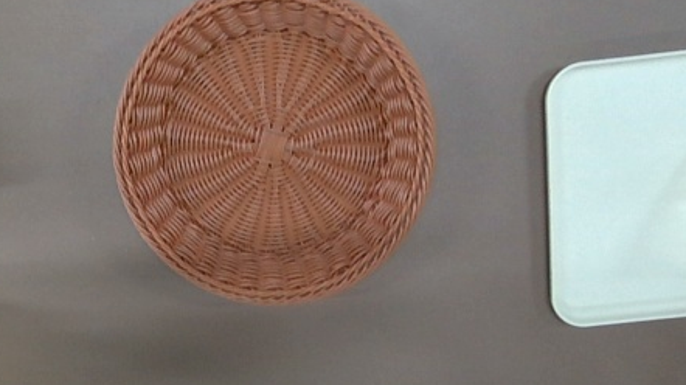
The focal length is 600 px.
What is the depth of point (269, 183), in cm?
59.6
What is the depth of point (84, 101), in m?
0.598
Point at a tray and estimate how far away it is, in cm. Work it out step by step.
Location: (629, 120)
Edges: (645, 56), (653, 318)
Size in pixels = sqrt((653 - 645)^2 + (318 - 56)^2) = 262 px
Actual size ≈ 26.4 cm
Distance = focal length * actual size / size in pixels = 600 * 26.4 / 262 = 60.5 cm
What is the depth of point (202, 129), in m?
0.589
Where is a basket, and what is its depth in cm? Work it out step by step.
Location: (273, 132)
Edges: (114, 142), (433, 142)
Size in pixels = 433 - 114 = 319 px
Actual size ≈ 28.9 cm
Distance = focal length * actual size / size in pixels = 600 * 28.9 / 319 = 54.4 cm
